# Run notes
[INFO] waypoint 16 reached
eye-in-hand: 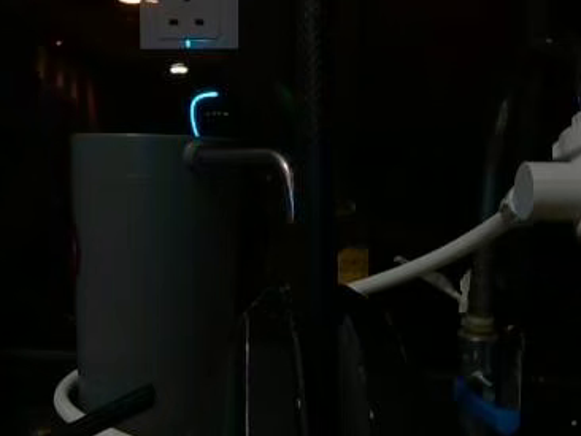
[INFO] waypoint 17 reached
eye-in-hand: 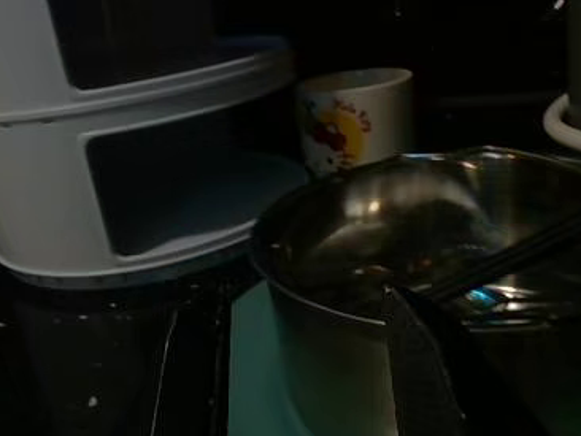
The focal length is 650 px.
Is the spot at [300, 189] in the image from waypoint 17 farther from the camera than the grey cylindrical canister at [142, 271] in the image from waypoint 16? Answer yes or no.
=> no
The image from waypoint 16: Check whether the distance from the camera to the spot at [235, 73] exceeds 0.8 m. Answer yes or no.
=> no
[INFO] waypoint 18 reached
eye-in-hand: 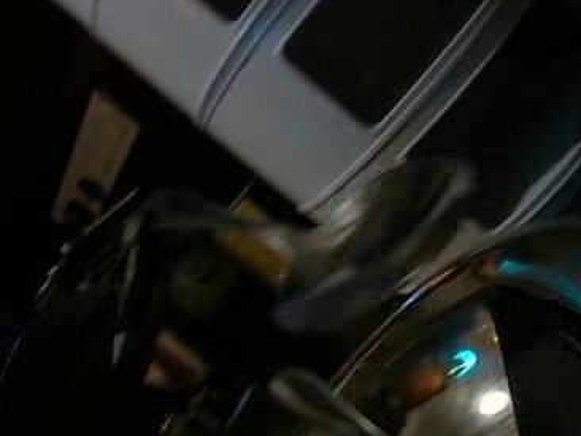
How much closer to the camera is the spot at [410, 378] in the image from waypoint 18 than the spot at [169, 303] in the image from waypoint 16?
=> 0.181 m
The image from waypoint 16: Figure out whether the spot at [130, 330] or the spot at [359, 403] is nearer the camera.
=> the spot at [359, 403]
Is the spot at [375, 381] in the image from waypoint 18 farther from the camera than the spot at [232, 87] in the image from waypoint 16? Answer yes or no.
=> no
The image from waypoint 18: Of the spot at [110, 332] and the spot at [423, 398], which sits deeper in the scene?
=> the spot at [423, 398]
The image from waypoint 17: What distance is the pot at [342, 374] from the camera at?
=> 0.196 m
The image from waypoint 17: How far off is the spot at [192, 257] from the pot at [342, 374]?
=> 0.203 m
